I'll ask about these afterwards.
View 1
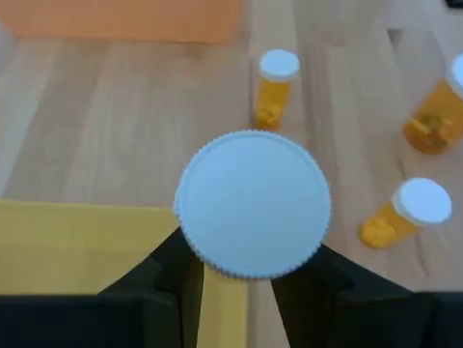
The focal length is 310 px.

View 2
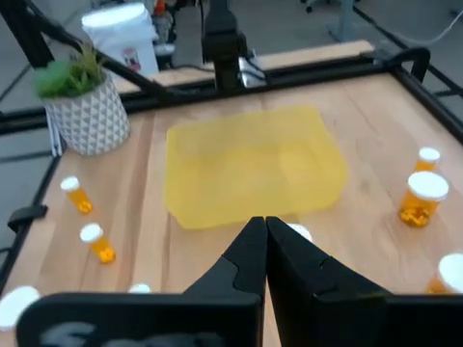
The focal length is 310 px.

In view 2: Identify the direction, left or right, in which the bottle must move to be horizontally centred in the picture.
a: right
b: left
b
